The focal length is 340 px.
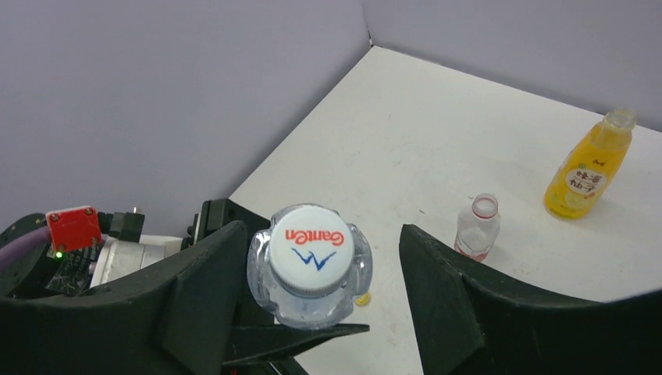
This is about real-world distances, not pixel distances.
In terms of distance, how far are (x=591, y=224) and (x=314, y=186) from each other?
1.662 ft

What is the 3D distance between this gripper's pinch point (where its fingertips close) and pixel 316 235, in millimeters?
4

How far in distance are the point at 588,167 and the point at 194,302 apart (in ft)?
1.75

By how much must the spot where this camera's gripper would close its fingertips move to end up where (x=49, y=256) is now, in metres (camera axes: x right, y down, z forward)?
(-0.152, 0.020, 0.036)

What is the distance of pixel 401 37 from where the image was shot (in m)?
0.85

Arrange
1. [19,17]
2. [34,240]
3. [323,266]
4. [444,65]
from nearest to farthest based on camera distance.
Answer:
[323,266]
[34,240]
[19,17]
[444,65]

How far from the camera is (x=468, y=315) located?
0.08 m

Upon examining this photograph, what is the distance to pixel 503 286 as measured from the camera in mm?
79

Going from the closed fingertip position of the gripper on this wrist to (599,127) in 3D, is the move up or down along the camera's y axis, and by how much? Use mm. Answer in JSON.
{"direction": "up", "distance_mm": 94}

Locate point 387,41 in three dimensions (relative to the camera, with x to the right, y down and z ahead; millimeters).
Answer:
(156, -386, 894)

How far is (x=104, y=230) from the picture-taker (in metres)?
0.16

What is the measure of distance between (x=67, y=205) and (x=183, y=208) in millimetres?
217

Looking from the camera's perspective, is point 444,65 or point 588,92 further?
point 444,65

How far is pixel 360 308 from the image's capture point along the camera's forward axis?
0.59m

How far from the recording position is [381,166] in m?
0.72

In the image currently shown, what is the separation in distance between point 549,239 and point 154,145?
0.71 metres

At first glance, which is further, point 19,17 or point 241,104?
point 241,104

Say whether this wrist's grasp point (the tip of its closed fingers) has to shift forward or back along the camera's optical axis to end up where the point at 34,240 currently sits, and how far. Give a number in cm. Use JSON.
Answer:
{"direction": "forward", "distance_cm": 4.0}

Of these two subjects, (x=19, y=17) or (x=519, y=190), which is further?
(x=519, y=190)

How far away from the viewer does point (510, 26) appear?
0.63m

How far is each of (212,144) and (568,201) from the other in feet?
2.17

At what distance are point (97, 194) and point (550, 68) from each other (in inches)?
34.43

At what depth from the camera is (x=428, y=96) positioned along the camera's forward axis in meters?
0.79

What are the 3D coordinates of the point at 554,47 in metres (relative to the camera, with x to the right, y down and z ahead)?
(0.410, -0.253, 0.607)

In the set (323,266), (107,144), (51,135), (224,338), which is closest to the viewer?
(224,338)

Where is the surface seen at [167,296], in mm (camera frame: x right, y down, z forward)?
(-37, 25, 77)

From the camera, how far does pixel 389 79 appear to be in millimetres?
850
